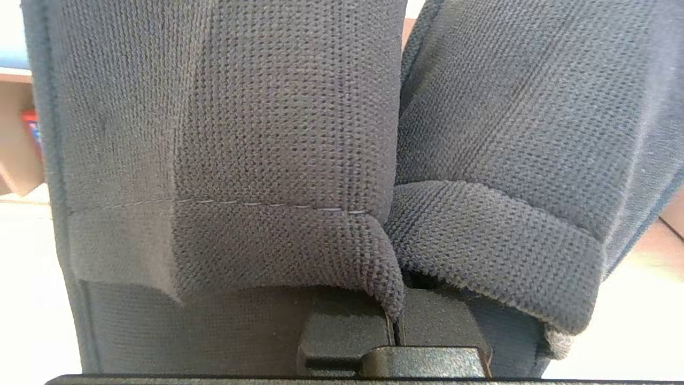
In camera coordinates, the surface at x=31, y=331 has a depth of 0.720 m.
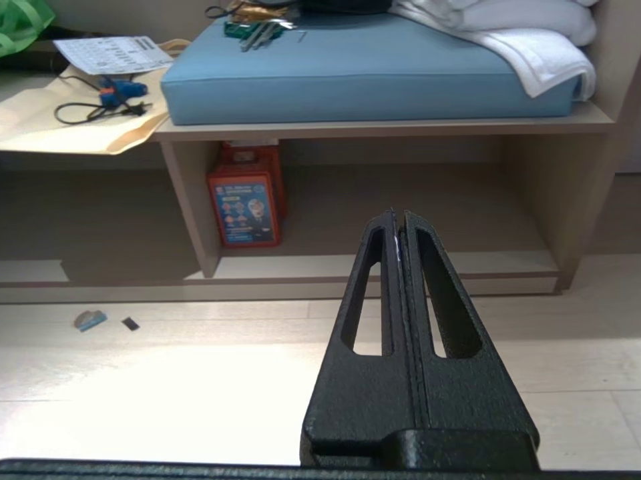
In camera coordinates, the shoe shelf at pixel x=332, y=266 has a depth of 0.995 m.
